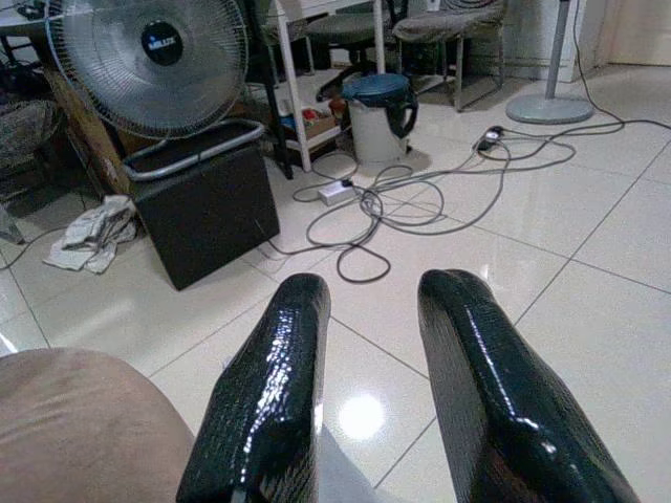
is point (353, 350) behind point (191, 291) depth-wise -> no
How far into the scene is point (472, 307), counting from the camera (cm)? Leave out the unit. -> 7.5
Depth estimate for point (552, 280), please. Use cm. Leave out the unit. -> 104.1
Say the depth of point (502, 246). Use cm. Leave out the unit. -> 115.9
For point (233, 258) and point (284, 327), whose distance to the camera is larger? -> point (233, 258)
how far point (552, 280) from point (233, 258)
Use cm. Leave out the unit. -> 85.3
